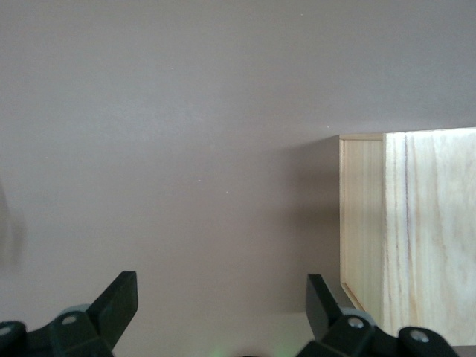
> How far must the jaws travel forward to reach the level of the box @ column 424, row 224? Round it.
Roughly 26 centimeters.
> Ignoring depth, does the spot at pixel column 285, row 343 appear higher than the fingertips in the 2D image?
No.
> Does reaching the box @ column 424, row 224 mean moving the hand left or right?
Right.
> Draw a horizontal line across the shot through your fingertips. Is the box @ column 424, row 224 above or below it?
Above.
